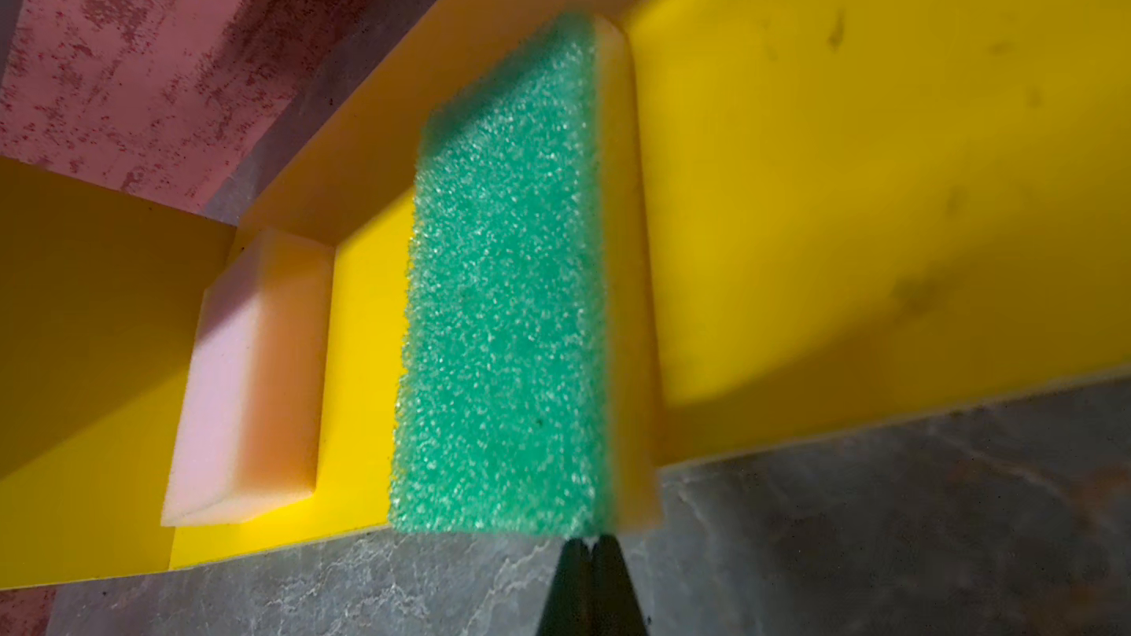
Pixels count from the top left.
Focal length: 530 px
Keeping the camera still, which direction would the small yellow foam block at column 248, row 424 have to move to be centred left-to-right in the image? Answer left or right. Right.
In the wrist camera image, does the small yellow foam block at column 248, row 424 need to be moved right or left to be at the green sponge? Right.
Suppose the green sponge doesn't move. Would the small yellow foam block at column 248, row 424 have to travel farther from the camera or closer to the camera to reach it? Closer.
